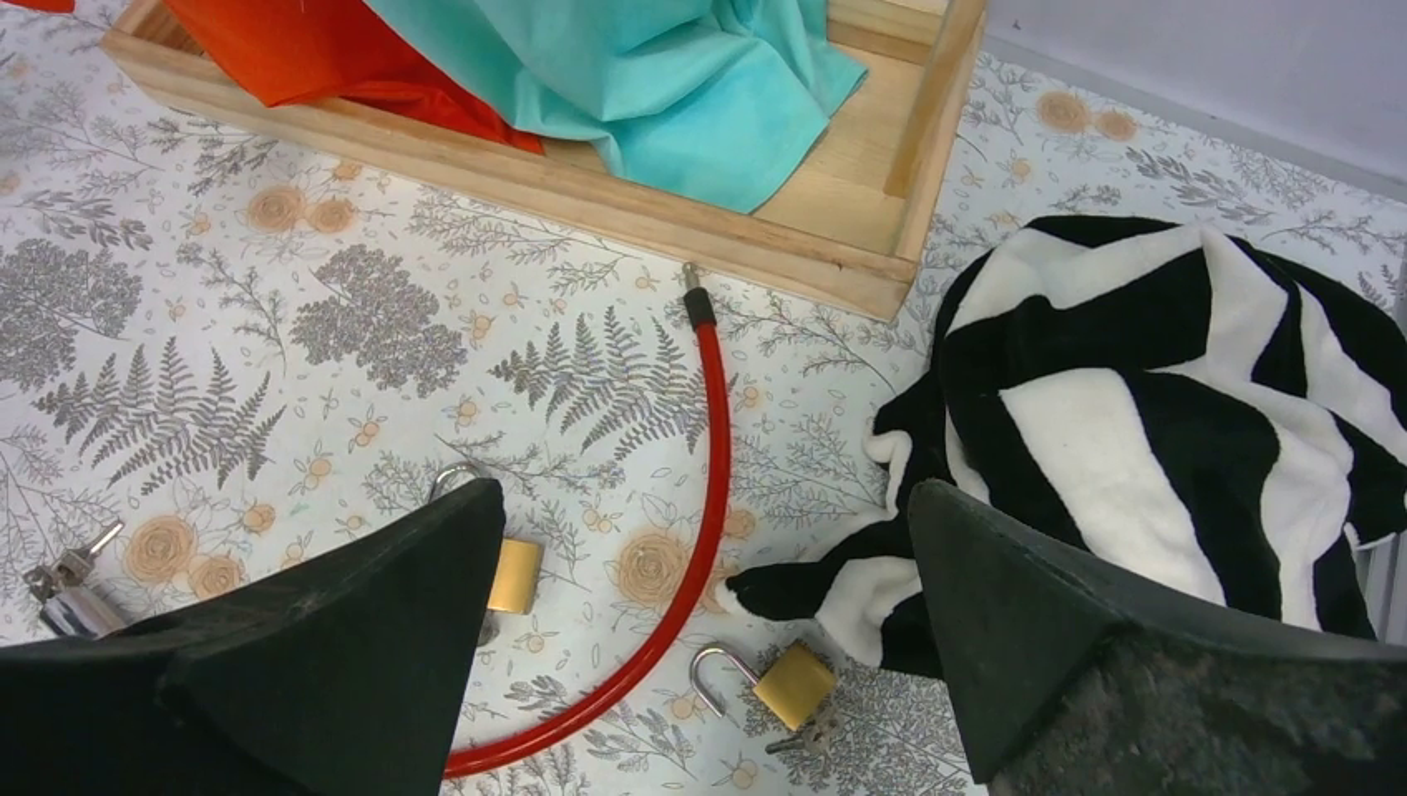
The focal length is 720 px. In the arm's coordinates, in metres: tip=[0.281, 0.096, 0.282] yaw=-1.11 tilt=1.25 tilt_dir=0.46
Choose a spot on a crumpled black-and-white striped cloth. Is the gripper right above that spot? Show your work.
Crumpled black-and-white striped cloth: pixel (1162, 382)
Going straight down, the gripper lands at: (710, 615)
Gap right in the picture: about 0.220 m
Gap up in the picture: about 0.099 m
Picture right, in the arm's axes = (cos(yaw), sin(yaw)) = (cos(-1.11), sin(-1.11)) = (0.445, -0.896)
Picture up, in the arm's axes = (-sin(yaw), cos(yaw)) = (0.896, 0.445)
Move = gap right * picture right + gap up * picture up = 0.220 * (0.445, -0.896) + 0.099 * (0.896, 0.445) = (0.187, -0.153) m
New position = tip + move = (0.281, 0.096) + (0.187, -0.153) = (0.468, -0.057) m
Length of the move = sqrt(0.187^2 + (-0.153)^2) = 0.242 m
Lined up (within 0.02 m)? 0.242 >= 0.02, so no
